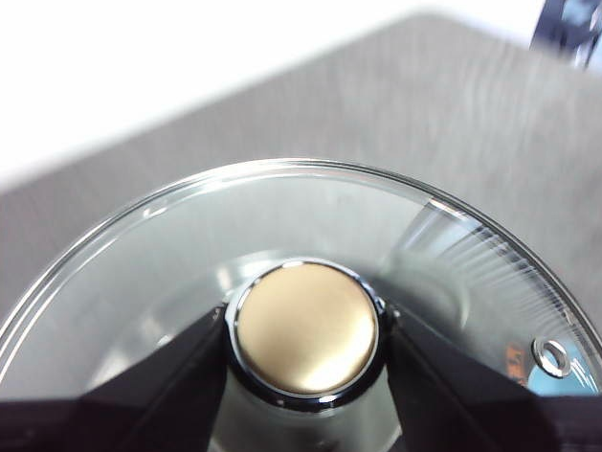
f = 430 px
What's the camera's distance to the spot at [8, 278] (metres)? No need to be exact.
Somewhere near 0.50 m.

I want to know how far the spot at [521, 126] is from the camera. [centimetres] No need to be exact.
It's roughly 67 cm from the lens.

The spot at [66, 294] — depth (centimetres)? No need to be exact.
17 cm from the camera.

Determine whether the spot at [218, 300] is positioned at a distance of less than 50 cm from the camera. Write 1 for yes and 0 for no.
1

